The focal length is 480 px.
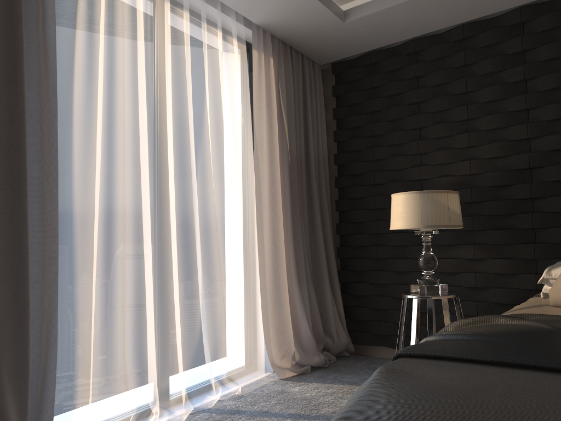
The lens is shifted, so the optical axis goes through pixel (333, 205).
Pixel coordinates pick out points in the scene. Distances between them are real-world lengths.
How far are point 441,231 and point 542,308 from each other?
132 centimetres

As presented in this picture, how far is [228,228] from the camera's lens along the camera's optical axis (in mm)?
3074

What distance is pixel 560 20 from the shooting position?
10.2 feet

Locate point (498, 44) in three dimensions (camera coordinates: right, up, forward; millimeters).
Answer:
(1156, 1128, 3367)

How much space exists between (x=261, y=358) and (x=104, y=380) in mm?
1253

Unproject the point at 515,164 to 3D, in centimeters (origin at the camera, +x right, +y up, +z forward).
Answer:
(123, 28, 325)

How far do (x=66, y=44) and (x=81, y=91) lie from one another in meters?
0.21

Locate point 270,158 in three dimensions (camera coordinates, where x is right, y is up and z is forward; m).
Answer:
(-0.46, 0.34, 3.50)

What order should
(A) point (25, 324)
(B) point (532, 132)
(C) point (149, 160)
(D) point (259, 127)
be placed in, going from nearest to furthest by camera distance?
(A) point (25, 324) < (C) point (149, 160) < (B) point (532, 132) < (D) point (259, 127)

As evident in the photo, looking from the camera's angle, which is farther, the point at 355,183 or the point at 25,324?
the point at 355,183

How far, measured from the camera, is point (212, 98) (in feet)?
10.0

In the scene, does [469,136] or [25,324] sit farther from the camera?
[469,136]

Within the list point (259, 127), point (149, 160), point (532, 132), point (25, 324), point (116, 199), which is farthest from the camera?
point (259, 127)

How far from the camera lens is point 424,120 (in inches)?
144

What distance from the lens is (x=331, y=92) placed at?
14.1 feet

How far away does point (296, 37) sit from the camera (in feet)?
12.0

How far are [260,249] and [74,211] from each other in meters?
1.39

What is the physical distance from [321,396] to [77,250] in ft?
5.45

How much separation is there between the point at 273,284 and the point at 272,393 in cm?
73

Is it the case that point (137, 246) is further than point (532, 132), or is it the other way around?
point (532, 132)

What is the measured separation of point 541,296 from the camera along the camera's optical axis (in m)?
2.94

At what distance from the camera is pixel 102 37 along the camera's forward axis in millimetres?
2292

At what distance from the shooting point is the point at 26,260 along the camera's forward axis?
1.80 metres
